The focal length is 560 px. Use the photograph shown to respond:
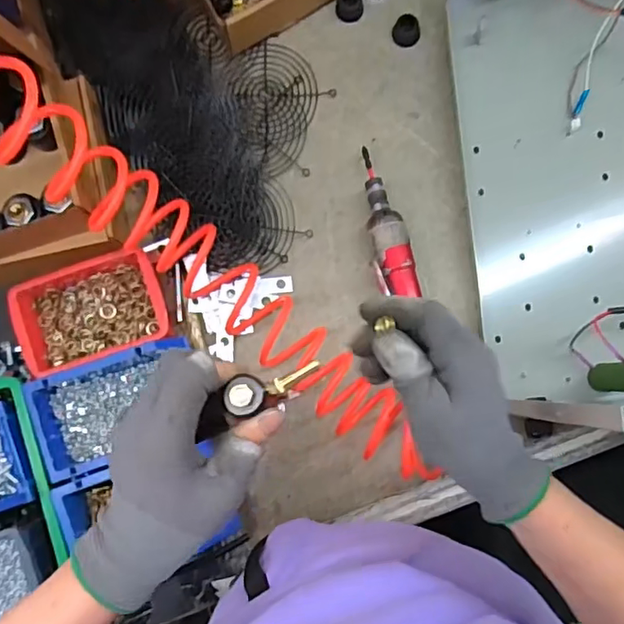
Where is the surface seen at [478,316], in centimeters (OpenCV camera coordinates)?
(17.9, 0.9, 59.5)

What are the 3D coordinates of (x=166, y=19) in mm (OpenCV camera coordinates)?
(-157, -313, 660)

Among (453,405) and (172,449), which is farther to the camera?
(453,405)

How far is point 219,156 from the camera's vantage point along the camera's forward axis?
2.004 feet

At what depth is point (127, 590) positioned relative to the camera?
28.7 centimetres

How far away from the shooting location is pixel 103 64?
644 millimetres

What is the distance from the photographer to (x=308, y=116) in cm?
65.0

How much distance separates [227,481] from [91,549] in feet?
0.285

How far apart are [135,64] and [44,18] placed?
0.440 ft

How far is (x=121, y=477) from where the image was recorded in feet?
0.934

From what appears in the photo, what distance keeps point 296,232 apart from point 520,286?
24.5 cm

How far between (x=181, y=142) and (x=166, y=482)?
1.402 feet

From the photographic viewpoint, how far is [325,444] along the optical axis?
589 millimetres

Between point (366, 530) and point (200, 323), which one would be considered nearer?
point (366, 530)

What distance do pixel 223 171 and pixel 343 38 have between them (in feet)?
0.684

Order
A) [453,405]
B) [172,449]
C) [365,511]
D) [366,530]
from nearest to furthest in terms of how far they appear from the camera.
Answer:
[172,449] < [453,405] < [366,530] < [365,511]

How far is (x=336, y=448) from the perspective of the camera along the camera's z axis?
0.589 meters

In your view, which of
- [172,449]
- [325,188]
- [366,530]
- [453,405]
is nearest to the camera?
[172,449]

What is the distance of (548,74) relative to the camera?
61.3cm

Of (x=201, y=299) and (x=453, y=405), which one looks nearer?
(x=453, y=405)

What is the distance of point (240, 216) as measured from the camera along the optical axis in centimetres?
61.5

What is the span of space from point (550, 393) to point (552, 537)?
284mm

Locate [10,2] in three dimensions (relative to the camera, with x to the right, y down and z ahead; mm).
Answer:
(-285, -288, 578)
